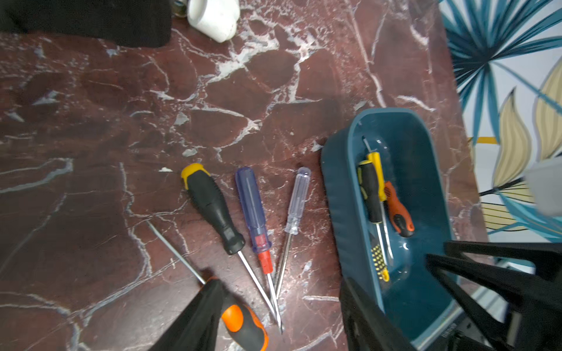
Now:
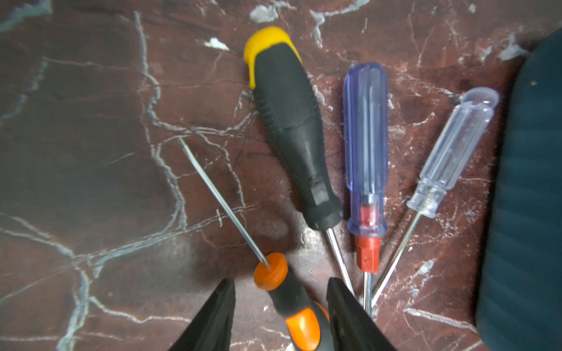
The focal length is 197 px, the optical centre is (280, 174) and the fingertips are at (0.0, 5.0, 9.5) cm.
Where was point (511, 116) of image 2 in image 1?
[323, 176]
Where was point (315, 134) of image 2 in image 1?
[222, 205]
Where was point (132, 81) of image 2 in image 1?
[117, 196]
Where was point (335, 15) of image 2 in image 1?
[226, 147]
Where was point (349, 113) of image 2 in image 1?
[239, 190]
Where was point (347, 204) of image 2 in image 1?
[250, 238]
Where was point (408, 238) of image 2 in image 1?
[288, 249]
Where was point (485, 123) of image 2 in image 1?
[307, 182]
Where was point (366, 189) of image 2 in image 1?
[255, 226]
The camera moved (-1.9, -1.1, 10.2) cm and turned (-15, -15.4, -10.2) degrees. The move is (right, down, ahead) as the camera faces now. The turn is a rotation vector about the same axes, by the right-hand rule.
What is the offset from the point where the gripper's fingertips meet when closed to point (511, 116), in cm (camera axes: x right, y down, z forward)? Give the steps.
Same point in image 1: (323, 176)
Lens distortion: small
With the camera's turn undone = (323, 176) rotated by (15, 15.4, 10.2) degrees = (389, 135)
Disparity in x = 389 - 511 = -122 px
Pixels from centre = 389 - 280 = 109 px
Depth = (focal length · move right - pixels from centre · move ahead) / disparity = (197 · (-1.9) - 109 · 10.2) / (-122) = (-374.3 - 1111.8) / (-122) = -1486.1 / (-122) = 12.2 cm
Right of the camera ≈ 14.4 cm
Down from the camera ≈ -3.4 cm
From the fingertips = (right, down, depth) - fingertips = (14.4, -3.4, 12.2) - (0.0, 5.0, 9.5) = (14.4, -8.4, 2.7) cm
Is that point where the fingertips would close? no
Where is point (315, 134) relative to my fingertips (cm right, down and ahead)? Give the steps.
Same point in image 1: (222, 205)
Lens distortion: small
With the camera's turn undone = (222, 205) rotated by (15, 15.4, 10.2) degrees = (277, 147)
Disparity in x = 277 - 315 = -38 px
Pixels from centre = 277 - 280 = -3 px
Depth = (focal length · move right - pixels from centre · move ahead) / disparity = (197 · (-1.9) - (-3) · 10.2) / (-38) = (-374.3 - (-30.6)) / (-38) = -343.7 / (-38) = 9.0 cm
Right of the camera = (x - centre x) · depth / focal length = (315 - 280) · 9.0 / 197 = 1.6 cm
Down from the camera = (y - centre y) · depth / focal length = (134 - 174) · 9.0 / 197 = -1.8 cm
From the fingertips = (right, down, depth) - fingertips = (1.6, -1.8, 9.0) - (0.0, 5.0, 9.5) = (1.6, -6.8, -0.5) cm
Is that point where the fingertips would close? no
